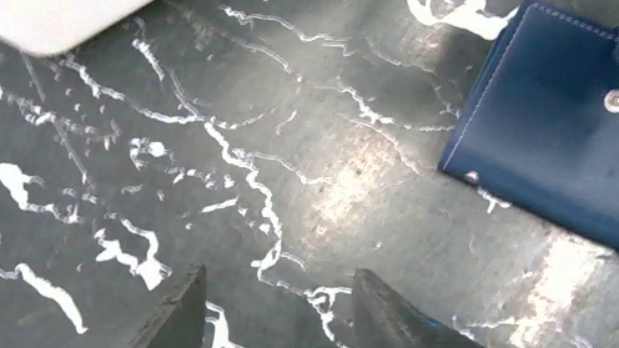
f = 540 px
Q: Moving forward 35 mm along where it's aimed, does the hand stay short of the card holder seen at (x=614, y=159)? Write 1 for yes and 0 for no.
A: 1
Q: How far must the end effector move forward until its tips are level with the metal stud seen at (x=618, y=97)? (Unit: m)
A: 0.093 m.
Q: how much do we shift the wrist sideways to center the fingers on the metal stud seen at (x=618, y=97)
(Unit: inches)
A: 5.4 in to the right.
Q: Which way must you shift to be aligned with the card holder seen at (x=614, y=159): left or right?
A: Right.
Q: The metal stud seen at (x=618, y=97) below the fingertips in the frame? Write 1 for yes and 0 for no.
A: 0.
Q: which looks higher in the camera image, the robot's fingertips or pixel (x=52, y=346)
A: The robot's fingertips.
